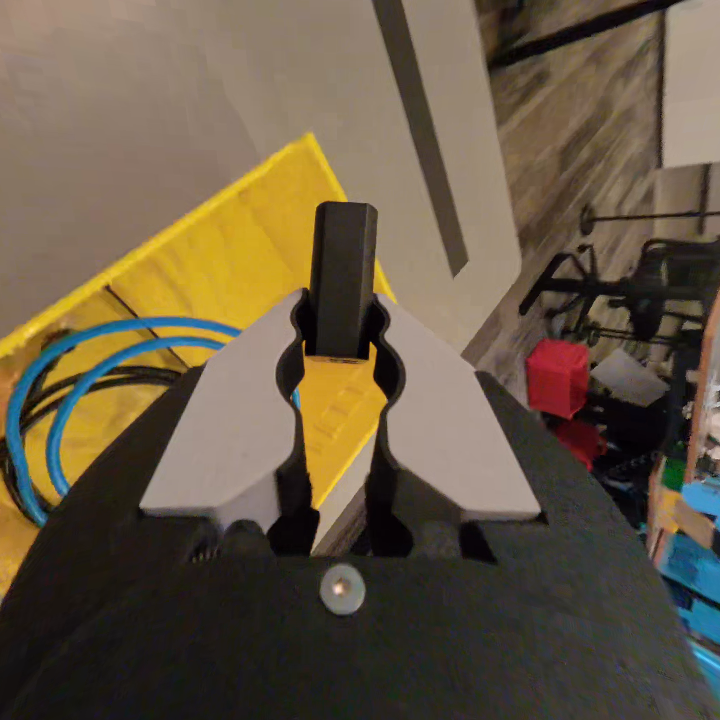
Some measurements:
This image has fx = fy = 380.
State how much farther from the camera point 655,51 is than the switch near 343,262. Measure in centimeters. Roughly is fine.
Relative to the camera, point 655,51 is deeper than the switch near 343,262 by 305 centimeters.
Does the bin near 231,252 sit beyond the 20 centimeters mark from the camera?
yes
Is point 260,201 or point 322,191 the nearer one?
Between point 260,201 and point 322,191, the one closer to the camera is point 322,191.
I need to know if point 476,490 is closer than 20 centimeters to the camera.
yes
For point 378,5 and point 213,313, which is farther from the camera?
Seen from the camera, of point 378,5 and point 213,313 the further one is point 378,5.
